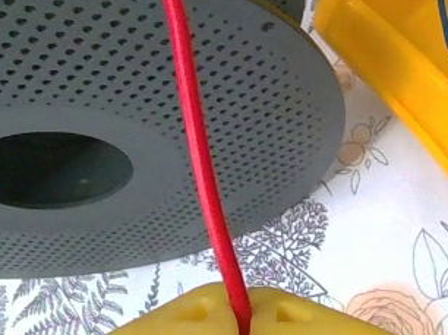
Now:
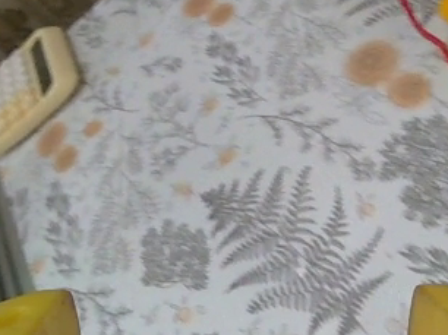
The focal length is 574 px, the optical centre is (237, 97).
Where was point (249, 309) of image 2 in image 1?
out of view
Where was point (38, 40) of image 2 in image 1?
out of view
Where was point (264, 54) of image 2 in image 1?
hidden
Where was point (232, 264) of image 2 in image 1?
out of view
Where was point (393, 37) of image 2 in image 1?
hidden
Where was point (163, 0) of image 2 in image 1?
out of view
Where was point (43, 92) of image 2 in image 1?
out of view
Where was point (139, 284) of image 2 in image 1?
out of view
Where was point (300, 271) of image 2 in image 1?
out of view
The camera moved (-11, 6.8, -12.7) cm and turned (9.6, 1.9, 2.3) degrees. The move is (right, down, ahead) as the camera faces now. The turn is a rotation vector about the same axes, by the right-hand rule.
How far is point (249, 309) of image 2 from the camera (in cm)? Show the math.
In image 1: out of view, so can't triangulate
Estimated depth ≈ 36.7 cm
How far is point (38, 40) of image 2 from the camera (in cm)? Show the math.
In image 1: out of view, so can't triangulate
Estimated depth ≈ 65.2 cm
